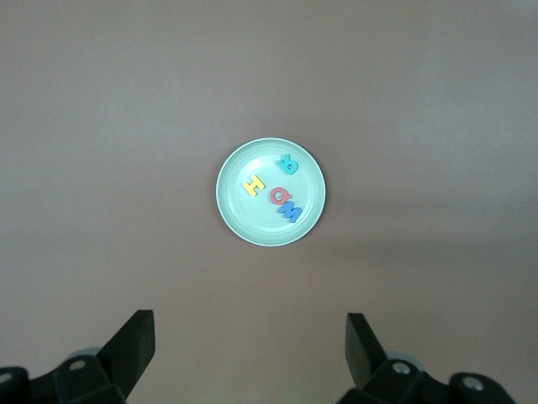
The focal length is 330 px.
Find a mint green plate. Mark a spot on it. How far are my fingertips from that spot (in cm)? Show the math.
Where the fingertips would meet: pixel (251, 328), depth ≈ 16.4 cm
Mint green plate: pixel (253, 218), depth ≈ 62.4 cm
Ahead = object depth - fingertip depth = 62.4 - 16.4 = 46.0 cm
Right of the fingertips ≈ -2.4 cm
Down from the fingertips ≈ -3.8 cm
Total distance = √(ahead² + right² + down²) = √(46.0² + (-2.4)² + (-3.8)²) = 46.2 cm
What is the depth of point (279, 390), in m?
0.68
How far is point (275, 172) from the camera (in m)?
0.61
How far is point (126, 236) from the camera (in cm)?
64.1
